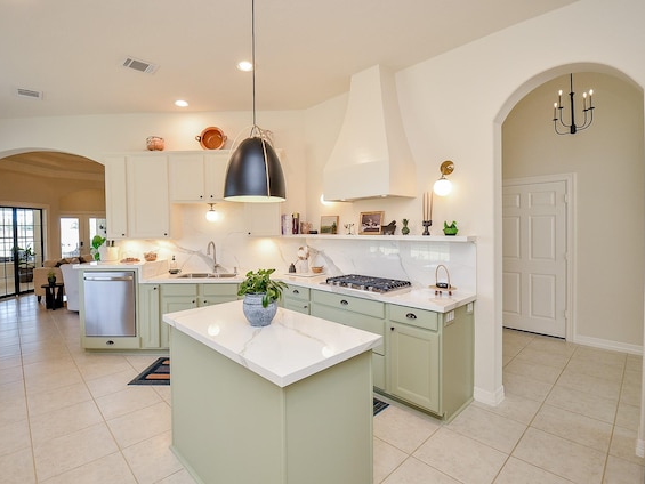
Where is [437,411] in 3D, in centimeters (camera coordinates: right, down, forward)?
(86, 127, 262)

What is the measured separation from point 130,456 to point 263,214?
2752 mm

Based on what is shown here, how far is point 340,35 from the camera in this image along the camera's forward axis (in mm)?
2809

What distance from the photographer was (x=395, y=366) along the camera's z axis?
286 cm

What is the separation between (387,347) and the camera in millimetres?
2905

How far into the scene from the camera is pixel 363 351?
5.58ft

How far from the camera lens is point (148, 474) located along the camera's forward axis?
2079 millimetres

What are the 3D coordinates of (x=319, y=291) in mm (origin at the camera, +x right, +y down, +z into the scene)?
(-40, 500, 3457)

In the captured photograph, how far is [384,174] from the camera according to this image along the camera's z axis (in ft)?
10.2

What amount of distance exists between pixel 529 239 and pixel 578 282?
0.75m

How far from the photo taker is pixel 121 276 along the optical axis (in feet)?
12.8

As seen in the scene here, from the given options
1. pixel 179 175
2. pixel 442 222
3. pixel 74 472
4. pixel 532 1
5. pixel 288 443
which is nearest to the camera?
pixel 288 443

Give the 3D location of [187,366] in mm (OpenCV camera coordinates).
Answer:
(-840, 777, 2098)

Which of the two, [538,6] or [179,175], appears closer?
[538,6]

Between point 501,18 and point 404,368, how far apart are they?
2.81m

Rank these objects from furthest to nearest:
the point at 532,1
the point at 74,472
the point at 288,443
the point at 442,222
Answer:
1. the point at 442,222
2. the point at 532,1
3. the point at 74,472
4. the point at 288,443

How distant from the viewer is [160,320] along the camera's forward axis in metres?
3.97

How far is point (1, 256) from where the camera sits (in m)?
7.22

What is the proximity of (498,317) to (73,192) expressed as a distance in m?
10.1

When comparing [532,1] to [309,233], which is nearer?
[532,1]

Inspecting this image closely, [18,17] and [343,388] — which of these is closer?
[343,388]

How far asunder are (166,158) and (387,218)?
281 cm

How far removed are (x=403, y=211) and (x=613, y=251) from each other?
2.62 m
